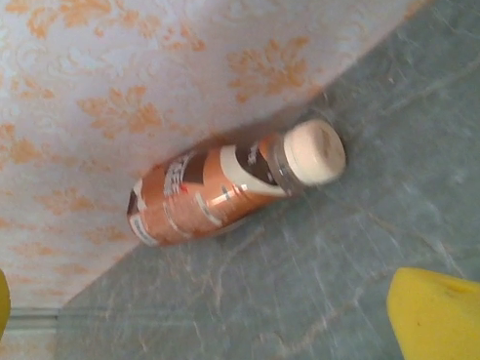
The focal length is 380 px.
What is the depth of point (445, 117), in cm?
16.6
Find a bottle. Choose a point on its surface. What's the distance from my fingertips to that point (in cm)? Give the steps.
Where the fingertips would meet: at (198, 285), depth ~ 9.3 cm
Bottle: at (222, 189), depth ~ 22.5 cm
Forward = object depth - fingertip depth = 22.5 - 9.3 = 13.2 cm
Right of the fingertips ~ 1.5 cm
Down from the fingertips ~ -0.7 cm
Distance = sqrt(forward**2 + right**2 + down**2) = sqrt(13.2**2 + 1.5**2 + (-0.7)**2) = 13.3 cm
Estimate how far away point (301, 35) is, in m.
0.202
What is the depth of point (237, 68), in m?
0.219
